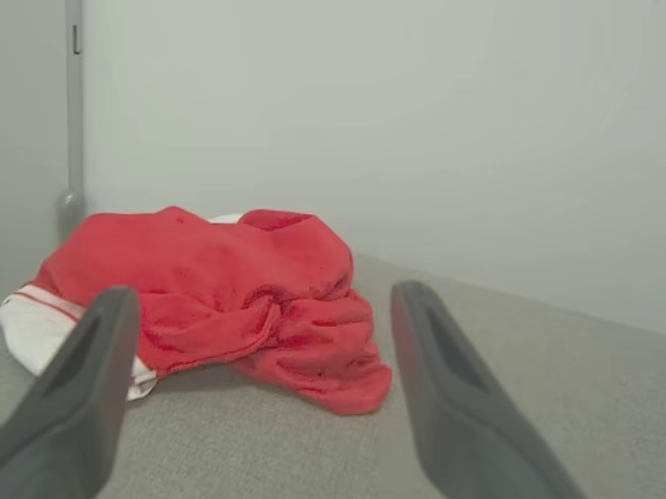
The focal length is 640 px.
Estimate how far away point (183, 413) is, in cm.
33.5
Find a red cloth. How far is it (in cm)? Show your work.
Position in the image: (251, 302)
Edges: (48, 258), (372, 323)
Apparent span = √((372 - 48)² + (323 - 258)²) = 330 px
True span ≈ 20.5 cm
Distance = focal length × true span / apparent span = 640 × 20.5 / 330 = 39.8 cm
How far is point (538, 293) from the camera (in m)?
0.73
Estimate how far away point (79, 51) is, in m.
0.81
